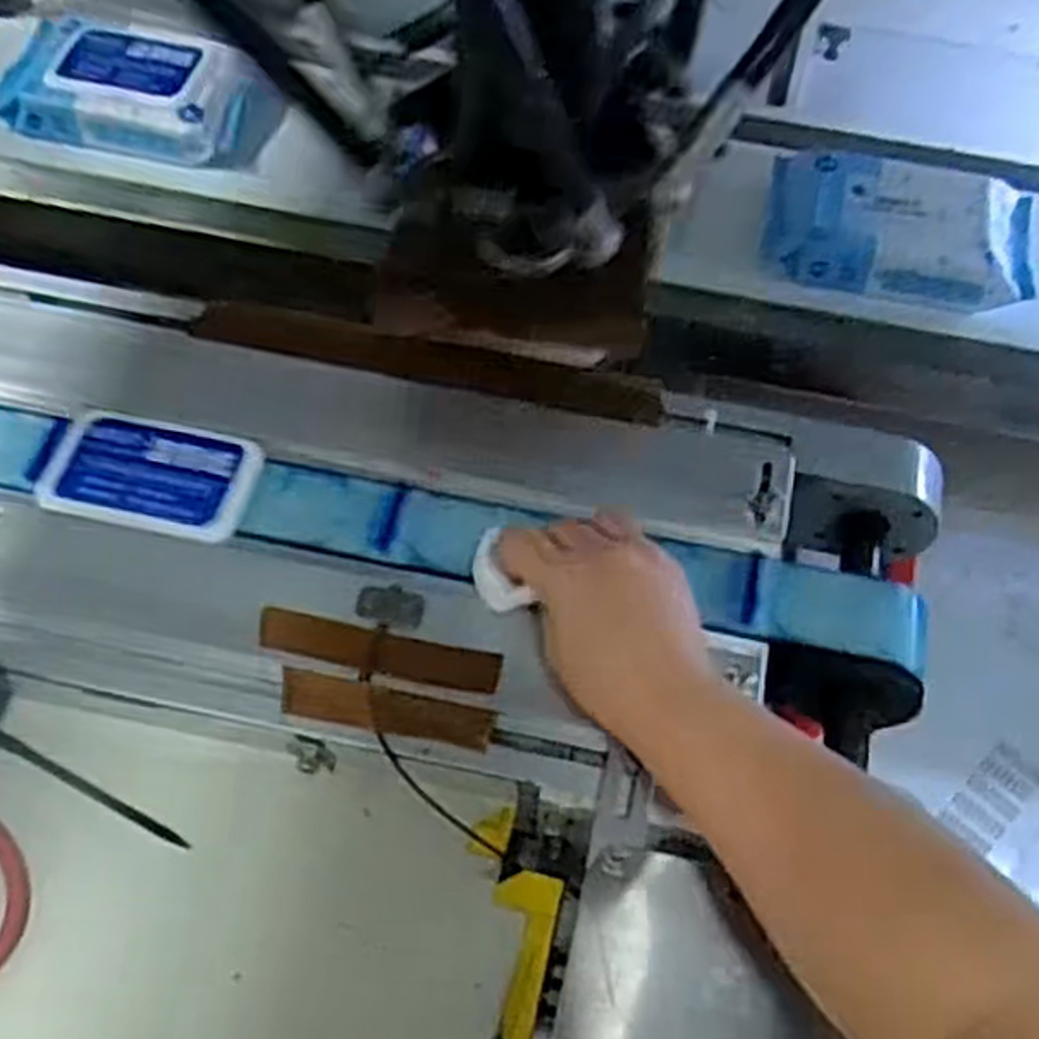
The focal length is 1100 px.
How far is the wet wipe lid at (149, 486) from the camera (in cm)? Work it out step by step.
Edges: (51, 454), (250, 496)
Physical size ≈ 11.4 cm
Size in pixels = √((250 - 51)² + (496 - 454)²) = 203 px
Depth = focal length × physical size / size in pixels = 1100 × 11.4 / 203 = 61.8 cm
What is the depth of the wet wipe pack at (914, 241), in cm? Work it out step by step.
Edges: (766, 210), (1029, 251)
Physical size ≈ 18.9 cm
Size in pixels = √((1029 - 766)² + (251 - 210)²) = 266 px
Depth = focal length × physical size / size in pixels = 1100 × 18.9 / 266 = 78.2 cm
